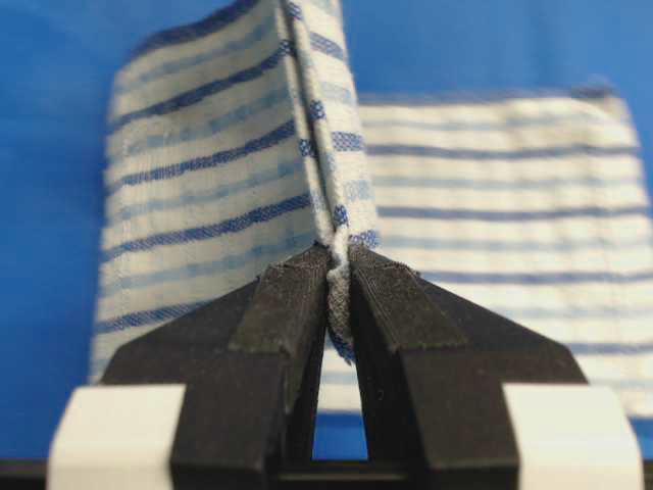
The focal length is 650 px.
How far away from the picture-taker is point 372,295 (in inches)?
4.25

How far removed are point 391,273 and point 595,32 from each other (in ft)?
0.789

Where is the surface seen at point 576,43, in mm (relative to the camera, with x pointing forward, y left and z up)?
(301, -122, 92)

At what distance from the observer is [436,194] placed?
0.269 m

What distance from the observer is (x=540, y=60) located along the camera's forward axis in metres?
0.297

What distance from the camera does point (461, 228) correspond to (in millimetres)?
263

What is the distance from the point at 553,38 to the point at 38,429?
0.905 ft

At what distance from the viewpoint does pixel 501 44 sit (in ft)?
0.985

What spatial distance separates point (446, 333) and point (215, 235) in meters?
0.164

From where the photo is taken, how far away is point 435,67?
0.295 metres

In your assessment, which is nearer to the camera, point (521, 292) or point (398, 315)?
point (398, 315)

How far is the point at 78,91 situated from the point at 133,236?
0.083 m

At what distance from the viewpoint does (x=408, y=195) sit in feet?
0.882

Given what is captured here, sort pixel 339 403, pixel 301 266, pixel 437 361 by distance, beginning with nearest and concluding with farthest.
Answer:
pixel 437 361 → pixel 301 266 → pixel 339 403

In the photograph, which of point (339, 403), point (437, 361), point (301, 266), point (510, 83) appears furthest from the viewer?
point (510, 83)

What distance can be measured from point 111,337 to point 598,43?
0.824ft

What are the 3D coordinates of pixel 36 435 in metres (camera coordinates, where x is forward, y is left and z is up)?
(0.236, 0.102, -0.071)

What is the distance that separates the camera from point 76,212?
26.8 cm

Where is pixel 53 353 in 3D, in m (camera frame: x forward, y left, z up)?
(0.247, 0.100, -0.043)

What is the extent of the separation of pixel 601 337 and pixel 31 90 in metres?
0.262

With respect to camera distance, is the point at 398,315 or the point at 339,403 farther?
the point at 339,403

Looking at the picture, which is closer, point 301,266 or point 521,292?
point 301,266

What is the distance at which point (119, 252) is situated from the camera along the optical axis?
0.254m
